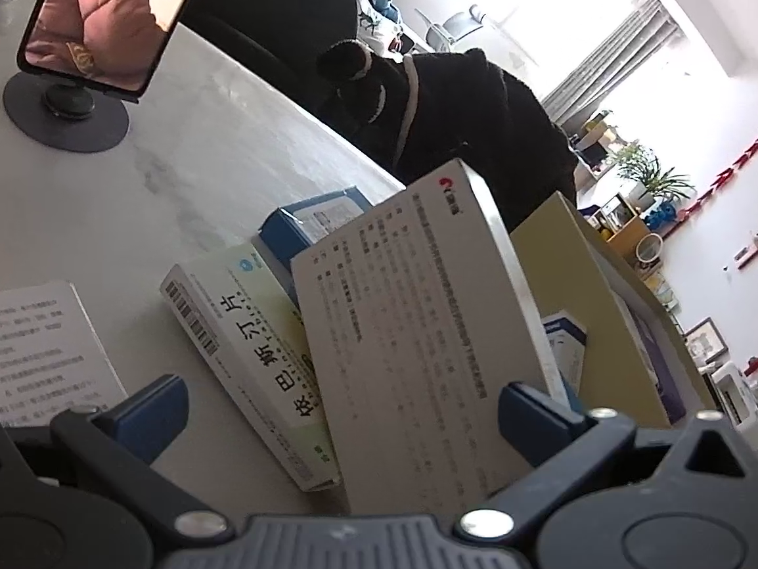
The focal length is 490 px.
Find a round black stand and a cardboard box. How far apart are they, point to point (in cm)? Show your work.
Round black stand: pixel (71, 117), depth: about 24.3 cm
Cardboard box: pixel (228, 301), depth: about 20.9 cm
Difference in the image plane: about 14.8 cm
Depth difference = 24.3 - 20.9 = 3.4 cm
Total distance = sqrt(difference in the image plane^2 + depth difference^2) = sqrt(14.8^2 + 3.4^2) = 15.2 cm
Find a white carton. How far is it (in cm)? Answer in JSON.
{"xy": [418, 310], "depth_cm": 18.4}
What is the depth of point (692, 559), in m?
0.04
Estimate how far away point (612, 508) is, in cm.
5.7
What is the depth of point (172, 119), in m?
0.31
